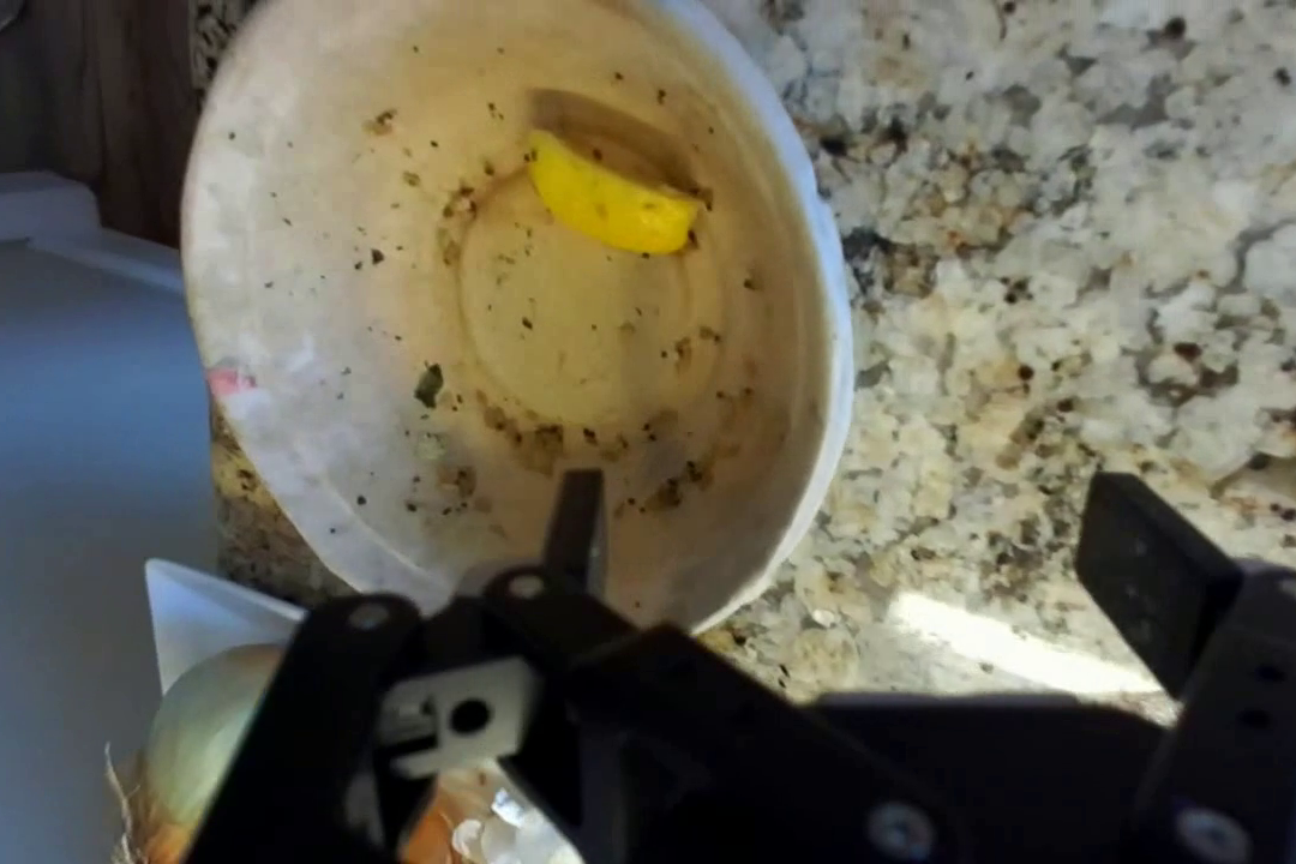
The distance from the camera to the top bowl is 29 cm.
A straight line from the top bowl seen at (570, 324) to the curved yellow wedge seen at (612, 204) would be 5 cm long.
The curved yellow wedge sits 25 cm from the camera.
